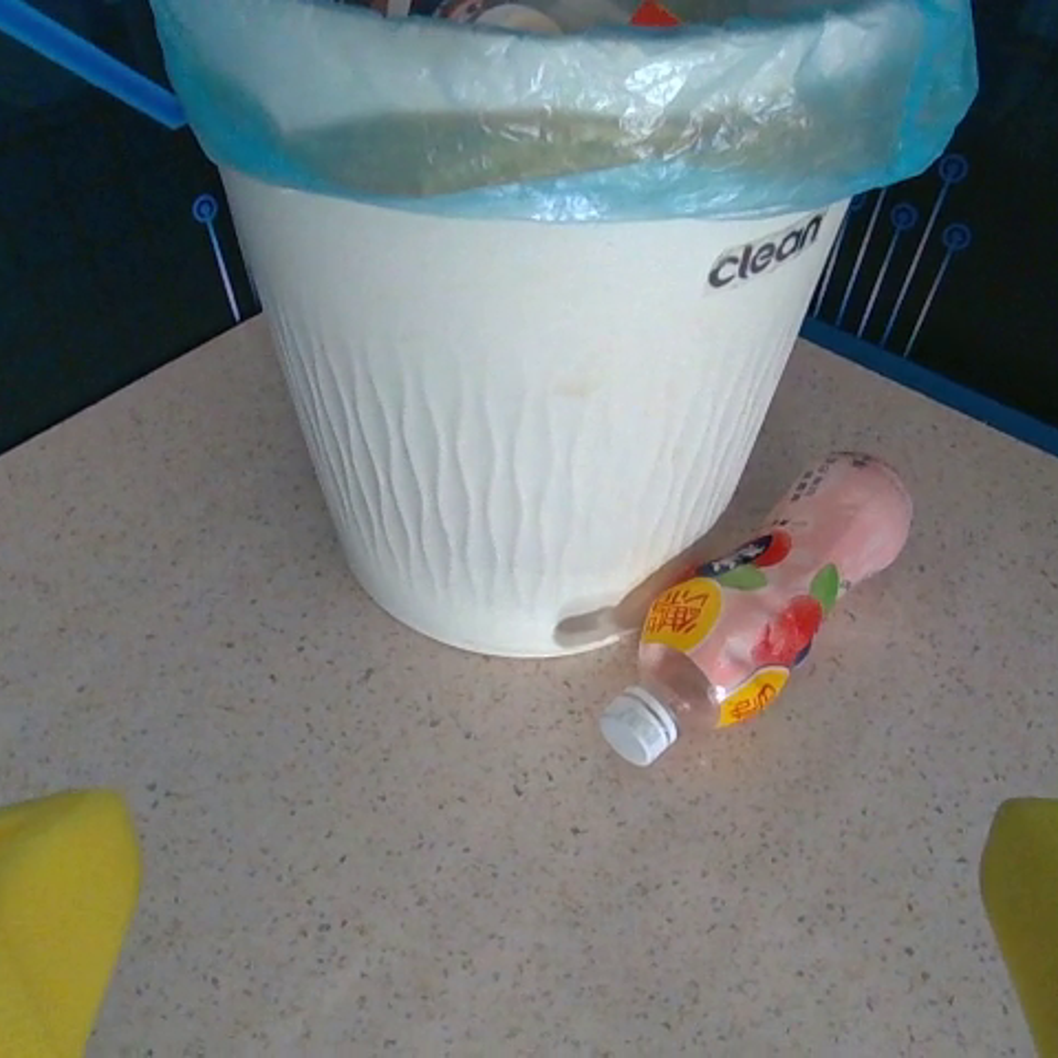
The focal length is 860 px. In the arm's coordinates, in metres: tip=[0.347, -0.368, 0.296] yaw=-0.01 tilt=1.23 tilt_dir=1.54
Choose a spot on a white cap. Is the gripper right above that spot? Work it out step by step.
White cap: at (640, 726)
Where the gripper would land: below the image
Error right in the image ≈ 0.048 m
Error up in the image ≈ 0.149 m
Image right, in the arm's axes = (cos(yaw), sin(yaw)) = (cos(-0.01), sin(-0.01)) = (1.000, -0.010)
Image up, in the arm's axes = (-sin(yaw), cos(yaw)) = (0.010, 1.000)
Move = error right × image right + error up × image up = 0.048 × (1.000, -0.010) + 0.149 × (0.010, 1.000) = (0.049, 0.149) m
Target = tip + move = (0.347, -0.368) + (0.049, 0.149) = (0.396, -0.219) m
Length of the move = √(0.049² + 0.149²) = 0.157 m
Lined up (within 0.02 m)? 0.157 ≥ 0.02, so no
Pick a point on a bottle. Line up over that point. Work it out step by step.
Bottle: at (728, 633)
Where the gripper would land: below the image
Error right in the image ≈ 0.085 m
Error up in the image ≈ 0.184 m
Image right, in the arm's axes = (cos(yaw), sin(yaw)) = (cos(-0.01), sin(-0.01)) = (1.000, -0.010)
Image up, in the arm's axes = (-sin(yaw), cos(yaw)) = (0.010, 1.000)
Move = error right × image right + error up × image up = 0.085 × (1.000, -0.010) + 0.184 × (0.010, 1.000) = (0.087, 0.183) m
Target = tip + move = (0.347, -0.368) + (0.087, 0.183) = (0.434, -0.185) m
Length of the move = √(0.087² + 0.183²) = 0.203 m
Lined up already (within 0.02 m)? 0.203 ≥ 0.02, so no
